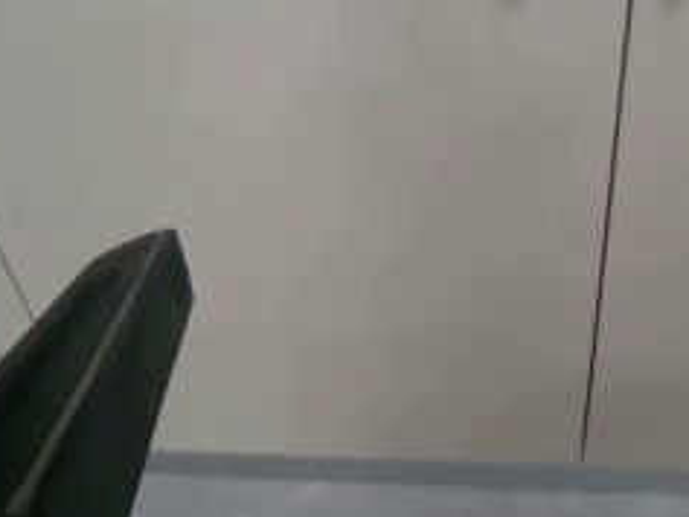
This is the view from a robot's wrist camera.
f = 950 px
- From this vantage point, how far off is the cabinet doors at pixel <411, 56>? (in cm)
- 48.2 cm
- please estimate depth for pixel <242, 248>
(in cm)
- 59.5 cm
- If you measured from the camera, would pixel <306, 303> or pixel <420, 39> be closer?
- Pixel <420, 39>
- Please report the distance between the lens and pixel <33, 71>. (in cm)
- 52.7 cm
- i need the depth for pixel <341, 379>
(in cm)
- 66.8 cm
